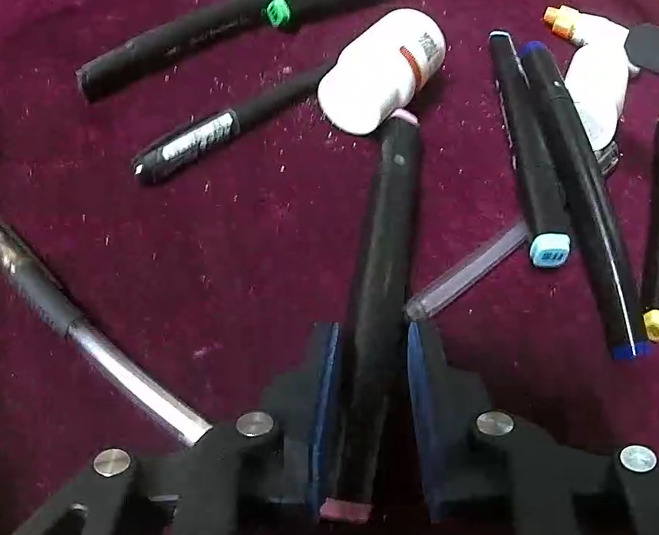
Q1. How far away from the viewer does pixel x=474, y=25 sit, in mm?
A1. That's 241 mm.

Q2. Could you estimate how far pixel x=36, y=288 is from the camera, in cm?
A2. Its depth is about 13.4 cm.

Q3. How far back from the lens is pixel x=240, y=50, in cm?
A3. It's 20.7 cm away.

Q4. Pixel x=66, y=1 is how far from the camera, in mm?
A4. Depth: 218 mm.

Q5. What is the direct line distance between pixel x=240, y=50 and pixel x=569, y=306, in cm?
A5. Straight line: 18.4 cm.

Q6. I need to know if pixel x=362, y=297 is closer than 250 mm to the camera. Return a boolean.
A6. True

